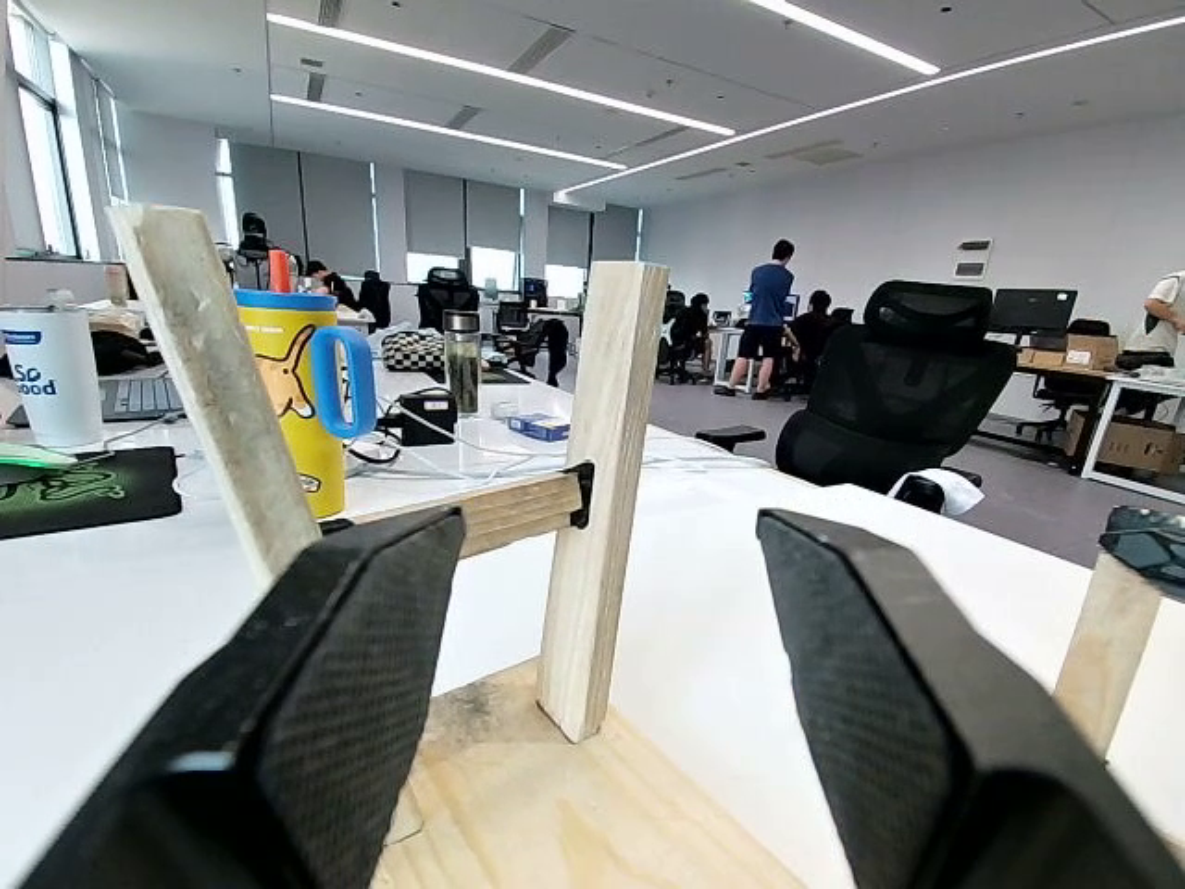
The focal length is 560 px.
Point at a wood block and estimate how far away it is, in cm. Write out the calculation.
Position in the image: (626, 291)
Opposite edges: (565, 735), (631, 263)
Span in pixels = sqrt((631 - 565)**2 + (735 - 263)**2) = 477 px
True span ~ 21.7 cm
Depth = focal length * true span / span in pixels = 560 * 21.7 / 477 = 25.5 cm
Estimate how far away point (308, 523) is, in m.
0.176
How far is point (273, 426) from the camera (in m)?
0.165
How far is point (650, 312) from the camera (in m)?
0.245
